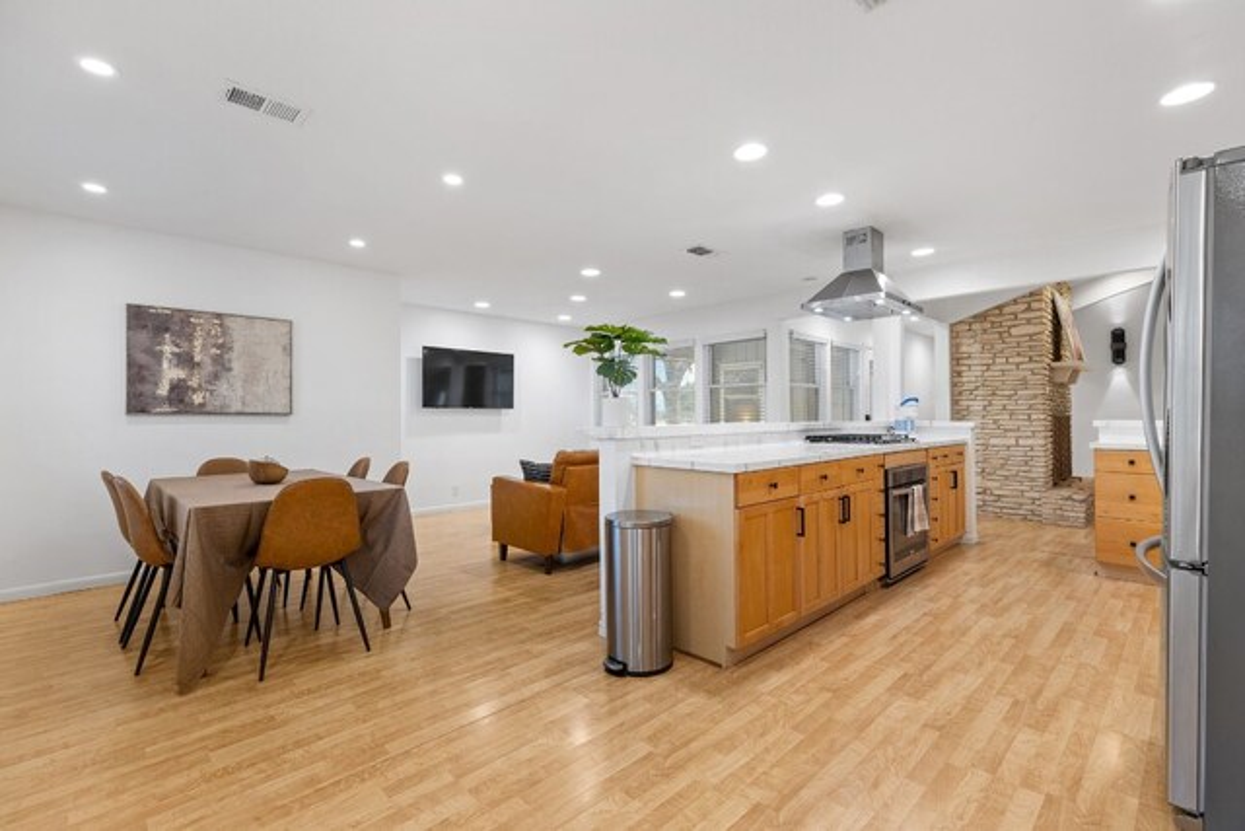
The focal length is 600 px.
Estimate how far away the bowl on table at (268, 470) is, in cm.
347.3
